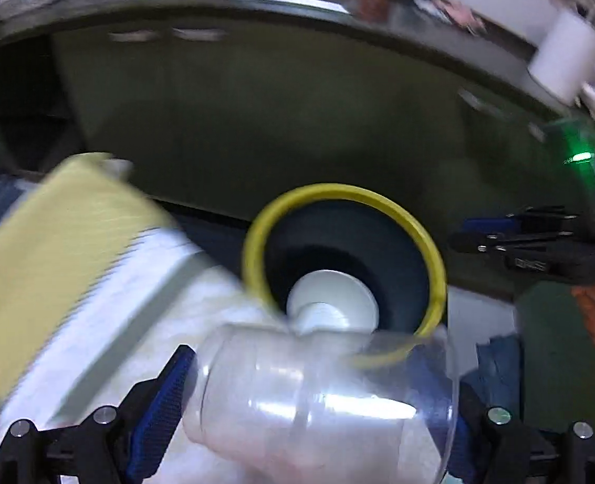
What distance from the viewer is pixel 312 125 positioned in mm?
737

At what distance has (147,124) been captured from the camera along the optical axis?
2.706ft

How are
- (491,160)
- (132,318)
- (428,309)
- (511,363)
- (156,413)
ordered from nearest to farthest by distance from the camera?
(156,413)
(132,318)
(428,309)
(491,160)
(511,363)

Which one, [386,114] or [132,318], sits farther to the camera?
[386,114]

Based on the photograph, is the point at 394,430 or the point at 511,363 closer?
the point at 394,430

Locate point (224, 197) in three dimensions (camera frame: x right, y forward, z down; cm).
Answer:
(-23.9, 103.9, -14.9)

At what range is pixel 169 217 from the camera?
1165 millimetres

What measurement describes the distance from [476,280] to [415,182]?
598 mm

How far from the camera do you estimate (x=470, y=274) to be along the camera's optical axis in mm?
1103

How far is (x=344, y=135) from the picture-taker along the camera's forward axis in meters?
0.739

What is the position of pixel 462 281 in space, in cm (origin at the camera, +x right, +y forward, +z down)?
(65.1, 115.1, 14.6)

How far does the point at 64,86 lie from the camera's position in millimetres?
723

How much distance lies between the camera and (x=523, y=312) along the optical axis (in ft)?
3.499

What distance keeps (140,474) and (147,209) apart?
0.290 metres

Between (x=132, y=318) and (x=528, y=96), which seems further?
(x=528, y=96)

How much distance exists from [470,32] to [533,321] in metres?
1.042

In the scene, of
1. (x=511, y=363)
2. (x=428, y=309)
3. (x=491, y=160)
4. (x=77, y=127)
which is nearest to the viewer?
(x=428, y=309)

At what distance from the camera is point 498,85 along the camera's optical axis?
0.511 m

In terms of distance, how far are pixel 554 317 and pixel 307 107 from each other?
3.497 ft

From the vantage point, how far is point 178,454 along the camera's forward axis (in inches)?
7.33

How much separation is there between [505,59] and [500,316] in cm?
99.3

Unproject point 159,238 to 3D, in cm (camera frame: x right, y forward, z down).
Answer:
(-12.9, 28.5, -0.5)

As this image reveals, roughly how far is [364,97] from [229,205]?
0.603 metres
